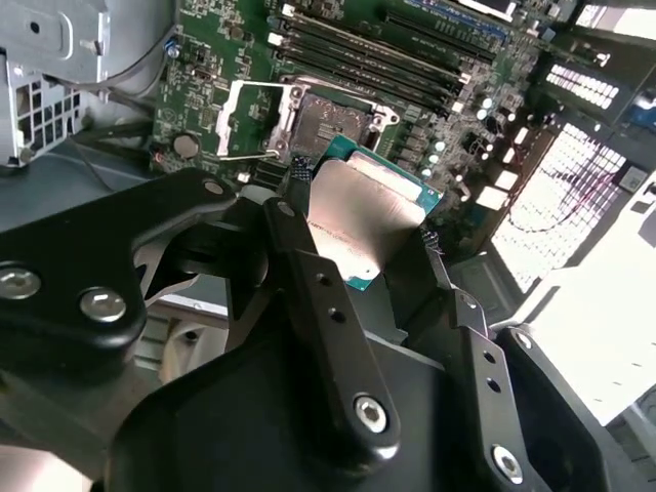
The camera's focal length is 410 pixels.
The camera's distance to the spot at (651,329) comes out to 502mm.
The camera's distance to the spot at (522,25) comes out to 244mm.
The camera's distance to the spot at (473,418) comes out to 73mm.
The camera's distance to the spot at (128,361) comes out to 65mm.
